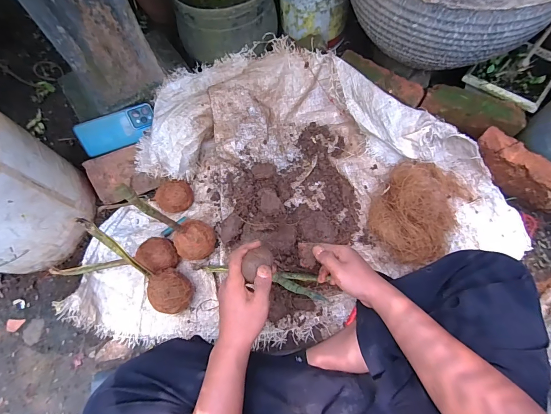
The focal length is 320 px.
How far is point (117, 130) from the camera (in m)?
0.72
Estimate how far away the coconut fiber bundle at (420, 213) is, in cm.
65.2
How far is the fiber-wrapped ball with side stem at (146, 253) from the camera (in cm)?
65.9
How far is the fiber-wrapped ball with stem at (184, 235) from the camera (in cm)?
57.2
